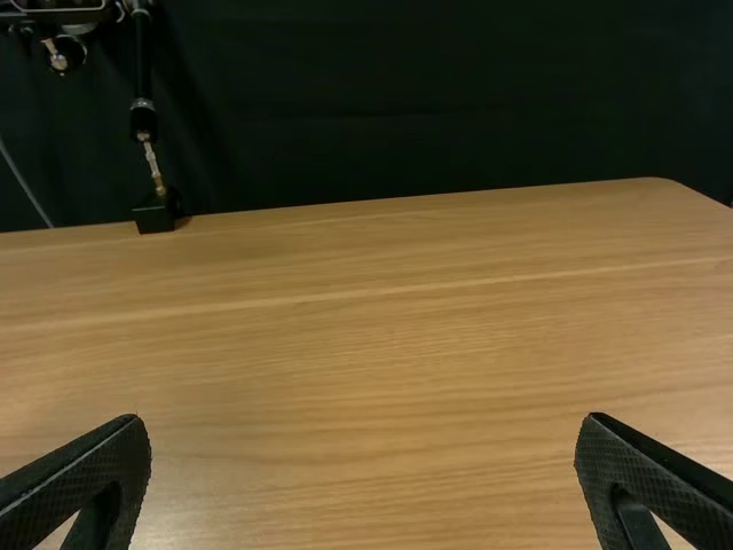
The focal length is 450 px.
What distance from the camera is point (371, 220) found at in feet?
1.841

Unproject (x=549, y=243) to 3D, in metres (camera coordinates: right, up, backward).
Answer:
(0.206, 0.037, -0.482)

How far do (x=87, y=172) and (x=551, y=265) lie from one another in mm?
676

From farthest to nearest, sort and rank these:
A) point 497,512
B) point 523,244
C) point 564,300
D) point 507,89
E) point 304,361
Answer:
point 507,89 > point 523,244 > point 564,300 > point 304,361 > point 497,512

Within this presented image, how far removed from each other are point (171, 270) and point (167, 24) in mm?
367

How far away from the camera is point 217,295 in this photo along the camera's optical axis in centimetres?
43.6

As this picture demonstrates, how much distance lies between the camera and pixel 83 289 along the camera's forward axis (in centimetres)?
46.3

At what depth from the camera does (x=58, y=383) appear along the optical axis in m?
0.342

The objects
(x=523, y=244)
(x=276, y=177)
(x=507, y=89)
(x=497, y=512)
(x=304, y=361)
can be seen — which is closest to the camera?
(x=497, y=512)

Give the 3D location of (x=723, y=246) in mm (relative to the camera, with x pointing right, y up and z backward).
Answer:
(373, 31, -450)

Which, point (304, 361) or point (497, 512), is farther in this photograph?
point (304, 361)

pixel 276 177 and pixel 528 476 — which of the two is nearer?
pixel 528 476

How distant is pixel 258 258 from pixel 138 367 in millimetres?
182

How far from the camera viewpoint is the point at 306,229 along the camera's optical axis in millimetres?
553

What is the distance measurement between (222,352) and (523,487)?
240 millimetres

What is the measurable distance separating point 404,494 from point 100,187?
2.225ft

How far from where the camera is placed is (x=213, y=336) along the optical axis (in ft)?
1.250

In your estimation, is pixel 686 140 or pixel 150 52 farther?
pixel 686 140

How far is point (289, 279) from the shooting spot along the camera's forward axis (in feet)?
1.487

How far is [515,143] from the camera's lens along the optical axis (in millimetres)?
690

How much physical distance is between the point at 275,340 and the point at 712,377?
320 millimetres

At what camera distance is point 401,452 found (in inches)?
10.59

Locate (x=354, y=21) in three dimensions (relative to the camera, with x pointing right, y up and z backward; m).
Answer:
(-0.006, 0.351, -0.605)
